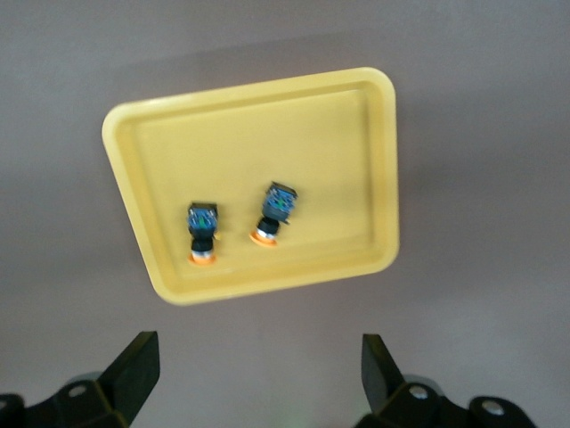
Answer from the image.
[request] Along the gripper's pointing direction, would the yellow tray @ (315, 134) lie beyond a 400 millimeters advance? Yes or no?
[reply] no
[request] what's the in-plane offset to the yellow tray @ (315, 134) from the tool tip's line
[reply] 49 millimeters to the right; 129 millimeters up
